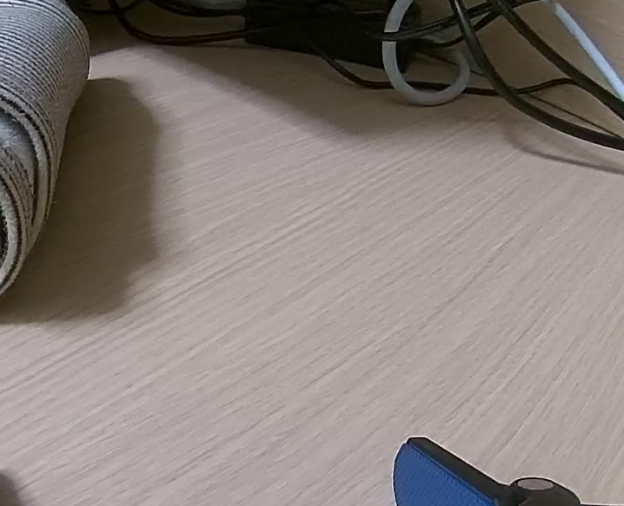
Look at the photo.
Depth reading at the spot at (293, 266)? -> 0.224 meters.
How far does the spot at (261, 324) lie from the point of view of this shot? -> 0.198 meters.
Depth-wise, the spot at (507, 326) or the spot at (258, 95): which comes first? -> The spot at (507, 326).
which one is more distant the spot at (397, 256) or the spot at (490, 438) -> The spot at (397, 256).
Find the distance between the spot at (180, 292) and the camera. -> 0.206 meters.
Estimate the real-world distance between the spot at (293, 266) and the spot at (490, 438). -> 0.089 meters.
